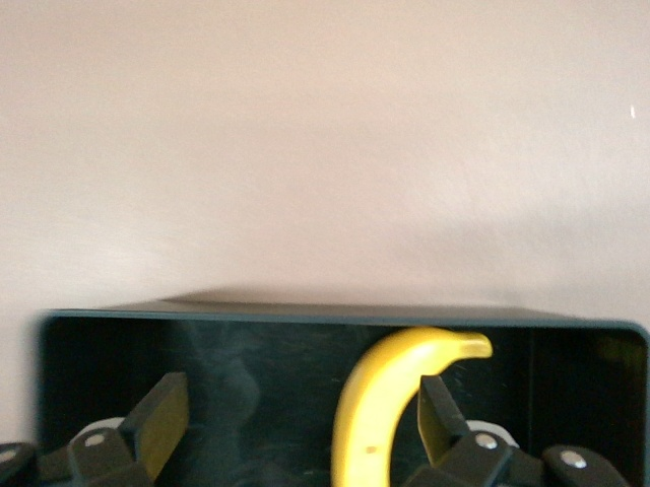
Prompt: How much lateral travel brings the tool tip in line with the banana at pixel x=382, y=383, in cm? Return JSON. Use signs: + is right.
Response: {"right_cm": 4.6}

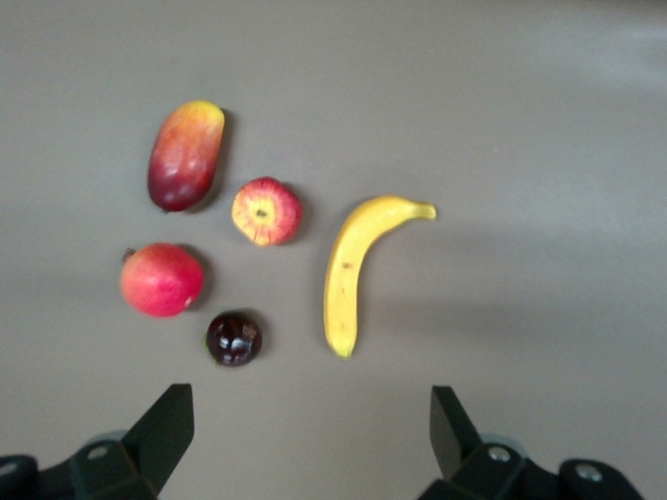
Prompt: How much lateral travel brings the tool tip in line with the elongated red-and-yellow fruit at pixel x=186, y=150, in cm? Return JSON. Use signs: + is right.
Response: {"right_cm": -14.1}

